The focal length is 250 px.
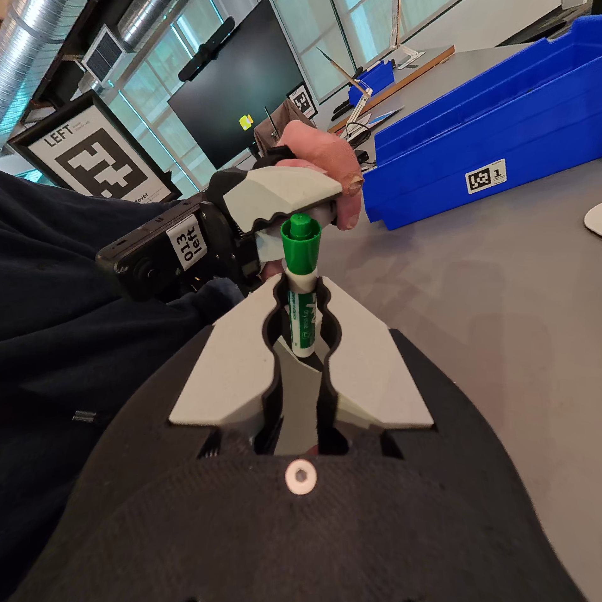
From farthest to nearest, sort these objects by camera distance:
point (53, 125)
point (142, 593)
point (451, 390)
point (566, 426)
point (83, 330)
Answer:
point (53, 125)
point (83, 330)
point (566, 426)
point (451, 390)
point (142, 593)

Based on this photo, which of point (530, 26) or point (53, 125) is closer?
point (53, 125)

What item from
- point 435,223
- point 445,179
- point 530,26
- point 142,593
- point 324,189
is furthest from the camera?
point 530,26

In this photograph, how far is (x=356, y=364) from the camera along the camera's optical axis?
7.9 cm

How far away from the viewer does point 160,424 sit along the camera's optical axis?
0.062 meters

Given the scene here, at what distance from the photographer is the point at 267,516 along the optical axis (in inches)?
1.74

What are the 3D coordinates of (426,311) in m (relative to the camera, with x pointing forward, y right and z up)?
(0.262, 0.129, -0.010)

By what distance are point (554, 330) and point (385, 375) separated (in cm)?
19.8

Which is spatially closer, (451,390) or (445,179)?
(451,390)

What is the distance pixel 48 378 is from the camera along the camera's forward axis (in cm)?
23.1

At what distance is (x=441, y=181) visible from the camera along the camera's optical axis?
0.338 metres

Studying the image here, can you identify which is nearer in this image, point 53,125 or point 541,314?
point 541,314

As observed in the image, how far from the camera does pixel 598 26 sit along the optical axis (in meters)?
0.302

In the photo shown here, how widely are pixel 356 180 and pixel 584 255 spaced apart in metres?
0.217

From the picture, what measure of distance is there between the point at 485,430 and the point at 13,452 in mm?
304

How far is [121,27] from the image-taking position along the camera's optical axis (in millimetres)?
3429

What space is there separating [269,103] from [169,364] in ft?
13.026

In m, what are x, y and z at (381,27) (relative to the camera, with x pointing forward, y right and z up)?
(3.661, 1.156, 3.922)

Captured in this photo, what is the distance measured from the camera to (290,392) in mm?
281

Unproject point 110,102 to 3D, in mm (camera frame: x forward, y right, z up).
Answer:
(4611, -3446, 3585)

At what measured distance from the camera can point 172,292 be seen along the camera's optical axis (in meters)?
0.449

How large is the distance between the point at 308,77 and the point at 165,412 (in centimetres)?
546.4

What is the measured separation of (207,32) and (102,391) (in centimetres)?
569.3
